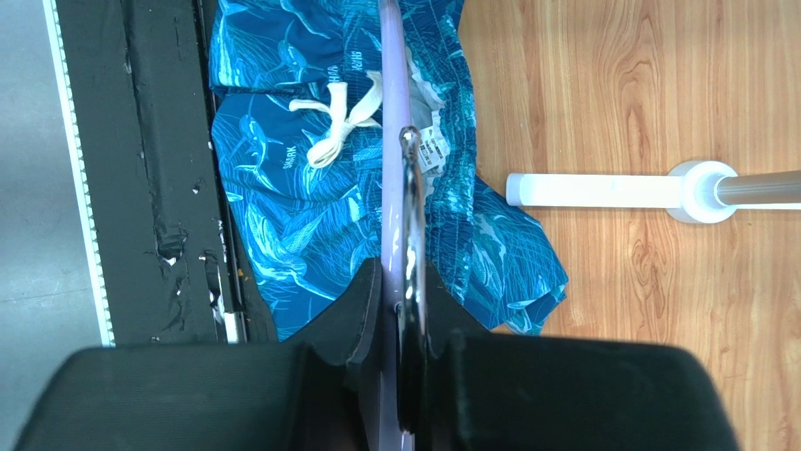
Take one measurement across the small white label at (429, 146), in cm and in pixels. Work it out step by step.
Physical size ~ 3.4 cm
Endpoints: (423, 129), (437, 166)
Size in the image = sqrt((437 - 423)**2 + (166 - 129)**2) = 40 px
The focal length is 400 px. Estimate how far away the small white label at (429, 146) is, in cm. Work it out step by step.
Depth = focal length * physical size / size in the image = 400 * 3.4 / 40 = 34.0 cm
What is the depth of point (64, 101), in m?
0.361
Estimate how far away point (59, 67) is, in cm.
35.8
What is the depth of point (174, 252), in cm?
37.4
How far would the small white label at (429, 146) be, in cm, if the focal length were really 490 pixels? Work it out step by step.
Depth = focal length * physical size / size in the image = 490 * 3.4 / 40 = 41.6 cm
